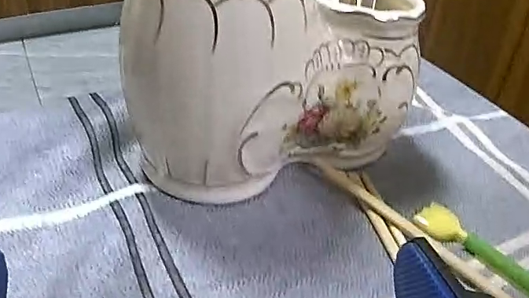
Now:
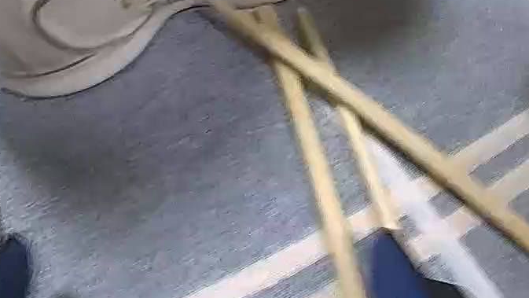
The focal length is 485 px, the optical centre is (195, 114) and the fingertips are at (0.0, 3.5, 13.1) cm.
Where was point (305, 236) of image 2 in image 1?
out of view
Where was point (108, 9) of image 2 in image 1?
[273, 151]
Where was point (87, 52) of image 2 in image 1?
[248, 177]
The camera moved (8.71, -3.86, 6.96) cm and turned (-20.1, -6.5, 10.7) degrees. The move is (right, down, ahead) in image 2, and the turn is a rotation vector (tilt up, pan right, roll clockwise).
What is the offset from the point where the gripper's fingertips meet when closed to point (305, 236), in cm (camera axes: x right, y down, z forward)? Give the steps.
In image 1: out of view, so can't triangulate
Estimated depth ≈ 12.6 cm
Right of the camera ≈ 3.0 cm
Down from the camera ≈ 3.3 cm
From the fingertips = (right, down, depth) − fingertips = (3.0, 3.3, 12.6) − (0.0, 3.5, 13.1) = (3.0, -0.2, -0.5) cm
Between the fingers? maybe
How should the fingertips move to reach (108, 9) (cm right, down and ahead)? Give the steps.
In image 1: (273, 151)
Lens distortion: small
Without the rotation = (273, 151) rotated by (20.1, 6.5, -10.7) degrees = (325, -45)
Disparity in x = 325 − 108 = 217 px
Pixels from centre = 325 − 195 = 130 px
Depth = (focal length × move right − pixels from centre × move ahead) / disparity = (485 × 8.71 − 130 × 6.96) / 217 = (4224.35 − 904.8) / 217 = 3319.55 / 217 = 15.3 cm
Right of the camera = (x − centre x) × depth / focal length = (108 − 195) × 15.3 / 485 = -2.7 cm
Down from the camera = (y − centre y) × depth / focal length = (9 − 114) × 15.3 / 485 = -3.3 cm
From the fingertips = (right, down, depth) − fingertips = (-2.7, -3.3, 15.3) − (0.0, 3.5, 13.1) = (-2.7, -6.8, 2.2) cm
Between the fingers? no
